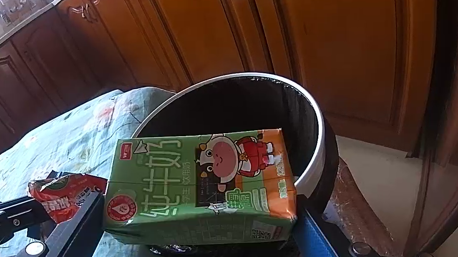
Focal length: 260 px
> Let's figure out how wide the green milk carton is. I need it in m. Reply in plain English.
0.051 m wide.
